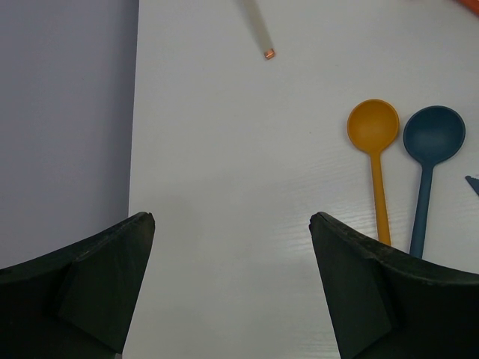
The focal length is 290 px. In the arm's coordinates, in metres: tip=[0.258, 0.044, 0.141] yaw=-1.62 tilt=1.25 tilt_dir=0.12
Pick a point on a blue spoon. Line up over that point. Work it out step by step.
Blue spoon: at (435, 131)
Going straight down, the gripper lands at: (302, 244)
Gap right in the image ≈ 0.117 m
Gap up in the image ≈ 0.080 m
Image right, in the arm's axes = (cos(yaw), sin(yaw)) = (cos(-1.62), sin(-1.62)) = (-0.049, -0.999)
Image up, in the arm's axes = (-sin(yaw), cos(yaw)) = (0.999, -0.049)
Move = gap right × image right + gap up × image up = 0.117 × (-0.049, -0.999) + 0.080 × (0.999, -0.049) = (0.074, -0.121) m
Target = tip + move = (0.258, 0.044) + (0.074, -0.121) = (0.332, -0.077) m
Length of the move = √(0.074² + (-0.121)²) = 0.142 m
Already lined up (within 0.02 m)? 0.142 ≥ 0.02, so no
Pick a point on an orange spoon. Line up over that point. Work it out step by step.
Orange spoon: at (373, 123)
Going straight down, the gripper lands at: (302, 244)
Gap right in the image ≈ 0.073 m
Gap up in the image ≈ 0.098 m
Image right, in the arm's axes = (cos(yaw), sin(yaw)) = (cos(-1.62), sin(-1.62)) = (-0.049, -0.999)
Image up, in the arm's axes = (-sin(yaw), cos(yaw)) = (0.999, -0.049)
Move = gap right × image right + gap up × image up = 0.073 × (-0.049, -0.999) + 0.098 × (0.999, -0.049) = (0.094, -0.078) m
Target = tip + move = (0.258, 0.044) + (0.094, -0.078) = (0.352, -0.034) m
Length of the move = √(0.094² + (-0.078)²) = 0.122 m
Already lined up (within 0.02 m)? 0.122 ≥ 0.02, so no
